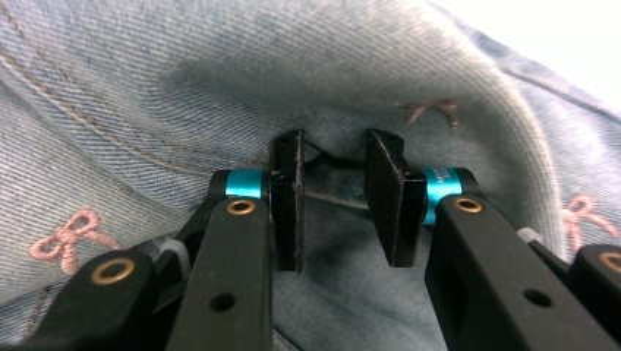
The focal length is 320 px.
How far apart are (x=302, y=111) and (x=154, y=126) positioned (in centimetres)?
4.5

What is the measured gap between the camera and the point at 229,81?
9.7cm

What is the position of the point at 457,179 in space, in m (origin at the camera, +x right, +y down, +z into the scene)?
(0.039, 0.001, 0.085)

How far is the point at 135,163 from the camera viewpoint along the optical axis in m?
0.097

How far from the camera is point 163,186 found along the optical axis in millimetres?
100

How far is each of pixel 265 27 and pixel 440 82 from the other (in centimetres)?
4.9

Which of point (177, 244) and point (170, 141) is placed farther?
point (170, 141)

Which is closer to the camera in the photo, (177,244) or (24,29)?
(177,244)

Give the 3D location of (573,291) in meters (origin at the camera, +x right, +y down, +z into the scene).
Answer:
(0.052, 0.023, 0.062)

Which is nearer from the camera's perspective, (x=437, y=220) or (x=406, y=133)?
(x=437, y=220)

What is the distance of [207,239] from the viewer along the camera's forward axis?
6.5cm

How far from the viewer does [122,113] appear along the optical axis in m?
0.093

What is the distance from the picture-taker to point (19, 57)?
0.095 meters

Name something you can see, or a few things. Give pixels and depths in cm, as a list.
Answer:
- denim (220,72): 9.5 cm

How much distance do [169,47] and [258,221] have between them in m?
0.059

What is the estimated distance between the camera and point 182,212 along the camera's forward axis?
0.106 meters

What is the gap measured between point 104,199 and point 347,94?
83 millimetres

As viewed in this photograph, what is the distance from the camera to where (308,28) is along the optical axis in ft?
0.284
